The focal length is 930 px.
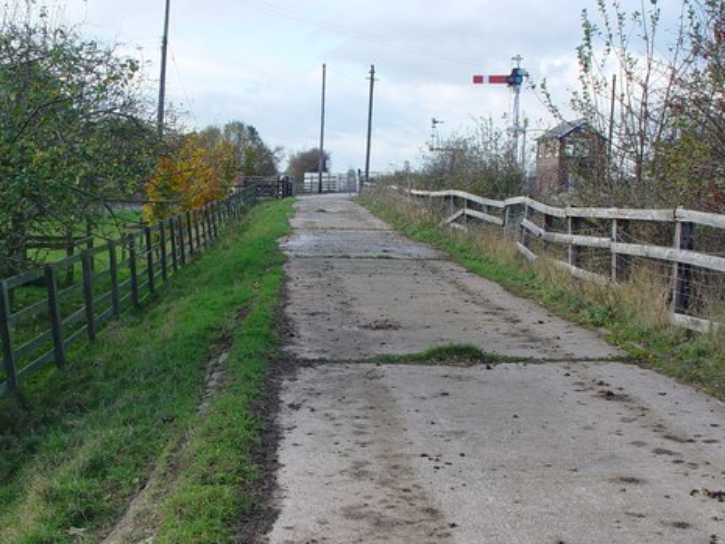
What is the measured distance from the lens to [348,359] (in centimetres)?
847

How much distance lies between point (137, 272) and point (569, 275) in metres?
7.27

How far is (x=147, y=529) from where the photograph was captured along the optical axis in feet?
15.1

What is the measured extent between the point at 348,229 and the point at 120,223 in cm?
1256

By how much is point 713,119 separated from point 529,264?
5.53m

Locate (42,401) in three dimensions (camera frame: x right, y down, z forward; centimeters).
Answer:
(-313, 127, 909)

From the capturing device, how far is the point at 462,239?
19879 mm

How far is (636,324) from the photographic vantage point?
955cm

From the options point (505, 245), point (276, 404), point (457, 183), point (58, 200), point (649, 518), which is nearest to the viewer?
point (649, 518)

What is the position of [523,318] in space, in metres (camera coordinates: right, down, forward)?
(1.85, 0.54, 10.73)

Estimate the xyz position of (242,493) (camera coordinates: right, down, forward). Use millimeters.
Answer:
(-636, 1173, 4924)

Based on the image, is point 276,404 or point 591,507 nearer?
point 591,507

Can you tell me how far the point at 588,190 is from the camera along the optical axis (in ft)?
42.6

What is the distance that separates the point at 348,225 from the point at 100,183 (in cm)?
1471

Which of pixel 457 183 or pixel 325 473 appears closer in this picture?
pixel 325 473

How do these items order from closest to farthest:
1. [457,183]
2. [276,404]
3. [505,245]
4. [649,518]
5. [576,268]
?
[649,518], [276,404], [576,268], [505,245], [457,183]

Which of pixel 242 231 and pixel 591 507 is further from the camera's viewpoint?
pixel 242 231

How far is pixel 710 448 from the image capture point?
577cm

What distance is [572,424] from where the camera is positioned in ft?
20.7

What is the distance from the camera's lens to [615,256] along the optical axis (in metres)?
11.1

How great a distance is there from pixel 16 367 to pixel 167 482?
449 centimetres

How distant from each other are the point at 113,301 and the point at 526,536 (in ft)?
32.7

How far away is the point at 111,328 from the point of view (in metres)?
12.6
